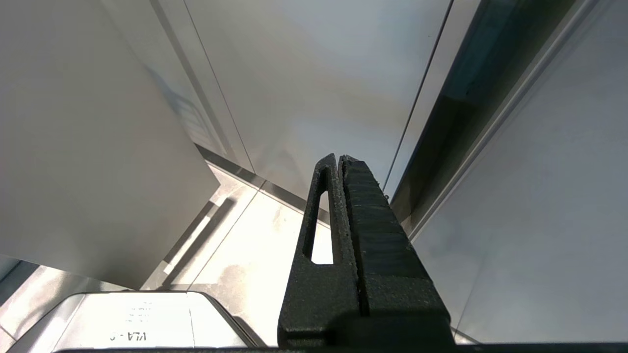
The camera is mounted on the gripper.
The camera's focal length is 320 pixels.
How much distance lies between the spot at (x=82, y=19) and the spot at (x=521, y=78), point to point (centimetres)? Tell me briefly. The distance from the spot at (x=82, y=19) to the spot at (x=521, y=78) is 41.1 cm.
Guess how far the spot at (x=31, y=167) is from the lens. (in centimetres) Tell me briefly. The distance between the lens and the spot at (x=31, y=167) is 35.0 cm.
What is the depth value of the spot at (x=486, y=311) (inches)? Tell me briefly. Along the camera's viewing axis, the spot at (x=486, y=311) is 18.3 in out.
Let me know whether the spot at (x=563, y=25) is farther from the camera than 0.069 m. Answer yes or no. yes
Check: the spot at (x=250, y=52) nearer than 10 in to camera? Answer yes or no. no
